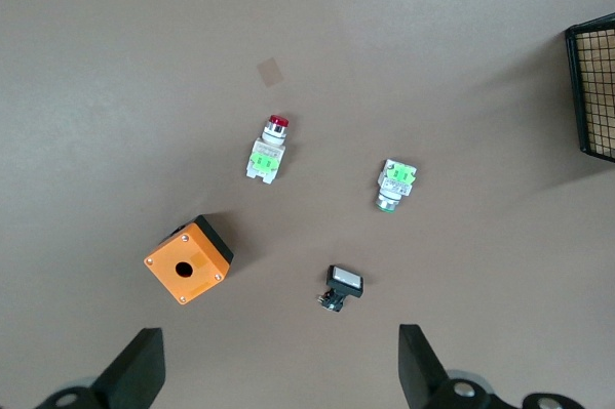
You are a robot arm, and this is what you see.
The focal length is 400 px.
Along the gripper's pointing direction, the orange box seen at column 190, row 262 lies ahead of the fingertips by 32 centimeters.
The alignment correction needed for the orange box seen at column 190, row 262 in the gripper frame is 14 centimeters left and 6 centimeters down.
